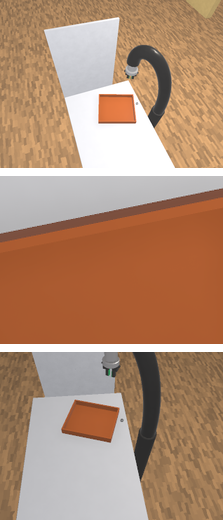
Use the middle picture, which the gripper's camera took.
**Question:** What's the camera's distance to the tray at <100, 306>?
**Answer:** Around 0.349 metres.

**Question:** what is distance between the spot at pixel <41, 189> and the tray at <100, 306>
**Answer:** I get 0.098 metres.

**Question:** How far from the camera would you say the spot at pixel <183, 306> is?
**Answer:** 0.341 metres, roughly.

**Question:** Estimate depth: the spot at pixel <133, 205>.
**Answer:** The spot at pixel <133, 205> sits about 0.324 metres away.

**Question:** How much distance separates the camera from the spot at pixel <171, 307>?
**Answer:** 0.343 metres or so.

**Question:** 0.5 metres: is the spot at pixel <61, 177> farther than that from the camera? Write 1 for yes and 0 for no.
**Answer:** 0

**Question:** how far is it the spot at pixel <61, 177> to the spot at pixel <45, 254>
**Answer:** Approximately 0.058 metres.

